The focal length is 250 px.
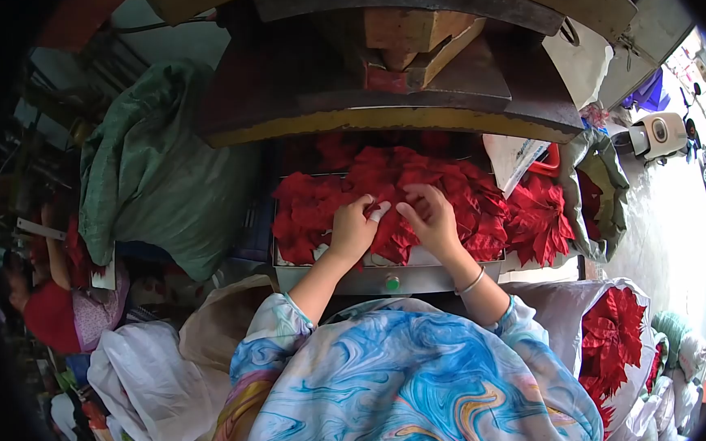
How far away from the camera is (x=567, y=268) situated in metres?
1.059

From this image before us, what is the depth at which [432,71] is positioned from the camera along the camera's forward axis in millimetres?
176

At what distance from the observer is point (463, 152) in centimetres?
52.6

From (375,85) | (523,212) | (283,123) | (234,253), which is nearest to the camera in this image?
(375,85)

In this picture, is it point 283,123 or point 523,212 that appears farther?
point 523,212

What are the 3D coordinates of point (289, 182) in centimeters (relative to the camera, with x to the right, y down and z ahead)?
(-13.7, -8.1, 52.2)

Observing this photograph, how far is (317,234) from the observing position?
0.519m

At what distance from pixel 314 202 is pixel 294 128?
0.257 metres

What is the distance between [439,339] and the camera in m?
0.264

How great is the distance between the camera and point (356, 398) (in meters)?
0.210

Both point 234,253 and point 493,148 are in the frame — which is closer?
point 493,148

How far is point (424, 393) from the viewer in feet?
0.643

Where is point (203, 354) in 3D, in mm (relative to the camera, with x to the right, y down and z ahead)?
(-452, 390, 564)

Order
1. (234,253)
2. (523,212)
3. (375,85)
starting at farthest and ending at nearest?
(234,253), (523,212), (375,85)

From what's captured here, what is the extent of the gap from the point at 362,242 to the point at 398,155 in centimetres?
20.8

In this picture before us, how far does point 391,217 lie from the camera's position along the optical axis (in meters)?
0.418

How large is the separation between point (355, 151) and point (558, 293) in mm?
588

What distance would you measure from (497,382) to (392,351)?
0.134 m

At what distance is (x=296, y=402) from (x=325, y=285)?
0.200 meters

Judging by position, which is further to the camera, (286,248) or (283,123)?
(286,248)

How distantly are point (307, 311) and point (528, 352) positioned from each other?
1.102 feet

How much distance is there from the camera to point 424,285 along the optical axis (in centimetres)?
52.6

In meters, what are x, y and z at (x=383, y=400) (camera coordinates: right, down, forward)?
(0.028, 0.183, 0.203)
